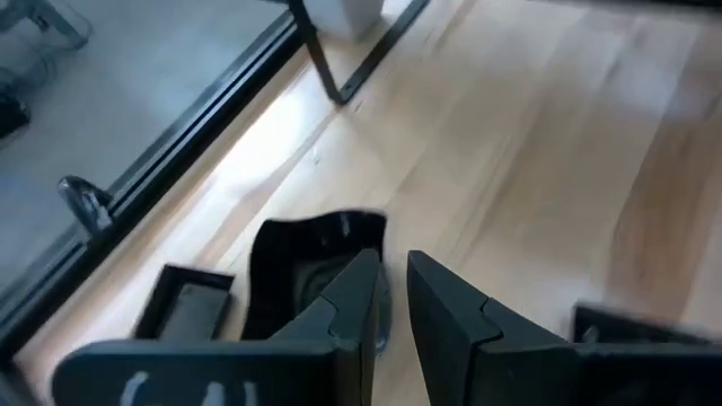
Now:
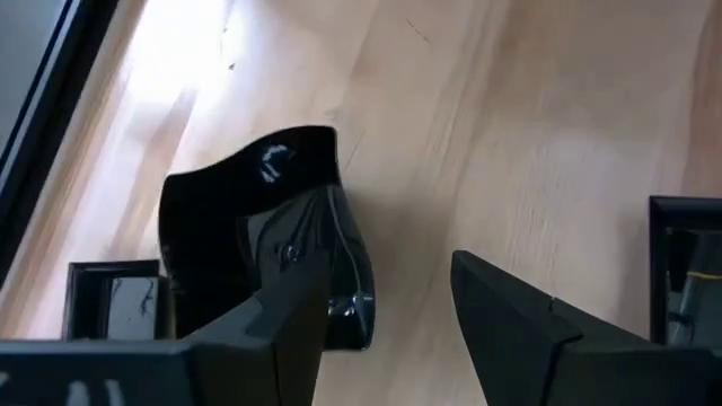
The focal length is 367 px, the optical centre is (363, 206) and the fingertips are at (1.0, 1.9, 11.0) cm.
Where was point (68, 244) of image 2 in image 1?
[160, 251]
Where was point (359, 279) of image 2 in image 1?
[381, 327]
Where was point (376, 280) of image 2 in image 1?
[391, 330]
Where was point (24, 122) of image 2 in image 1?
[159, 166]
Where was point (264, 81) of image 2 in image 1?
[337, 177]
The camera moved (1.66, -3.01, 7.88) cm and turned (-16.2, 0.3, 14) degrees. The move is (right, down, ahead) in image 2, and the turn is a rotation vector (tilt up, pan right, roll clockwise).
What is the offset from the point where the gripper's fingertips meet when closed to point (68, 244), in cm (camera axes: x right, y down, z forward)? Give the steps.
Match in image 1: (160, 251)
Lens distortion: small
With the camera's turn undone = (160, 251) rotated by (16.2, -0.3, -14) degrees = (164, 195)
Shift in x = 164 - 68 = 96 px
Pixels from centre = 164 - 363 = -199 px
Depth = (focal length * move right - pixels from centre * move ahead) / shift = (367 * 1.66 - (-199) * 7.88) / 96 = (609.22 - (-1568.12)) / 96 = 2177.34 / 96 = 22.7 cm
Right of the camera: about -18.6 cm
Down from the camera: about 2.4 cm
From the fingertips = (right, down, depth) - fingertips = (-18.6, 2.4, 22.7) - (1.0, 1.9, 11.0) = (-19.6, 0.5, 11.7) cm
Between the fingers? no
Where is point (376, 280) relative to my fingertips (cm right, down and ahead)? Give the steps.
Match in image 1: (391, 330)
Lens distortion: small
With the camera's turn undone = (391, 330) rotated by (16.2, -0.3, -14) degrees = (403, 213)
Shift in y = 213 - 280 = -67 px
Pixels from centre = 213 - 206 = 7 px
Depth = (focal length * move down - pixels from centre * move ahead) / shift = (367 * (-3.01) - 7 * 7.88) / (-67) = (-1104.67 - 55.16) / (-67) = -1159.83 / (-67) = 17.3 cm
Right of the camera = (x - centre x) * depth / focal length = (376 - 363) * 17.3 / 367 = 0.6 cm
Down from the camera = (y - centre y) * depth / focal length = (280 - 206) * 17.3 / 367 = 3.5 cm
From the fingertips = (right, down, depth) - fingertips = (0.6, 3.5, 17.3) - (1.0, 1.9, 11.0) = (-0.4, 1.6, 6.3) cm
Between the fingers? no
